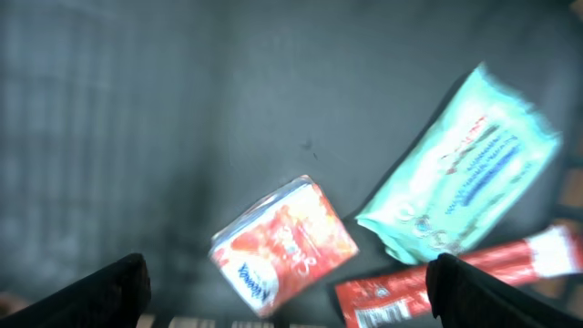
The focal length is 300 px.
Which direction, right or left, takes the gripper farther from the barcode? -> left
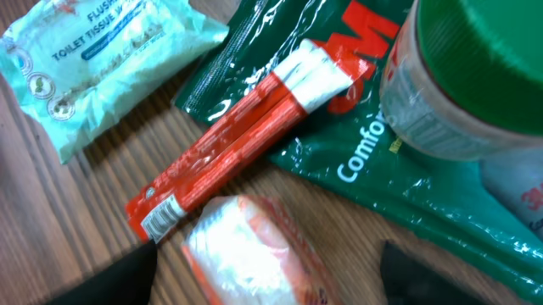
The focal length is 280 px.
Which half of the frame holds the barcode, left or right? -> left
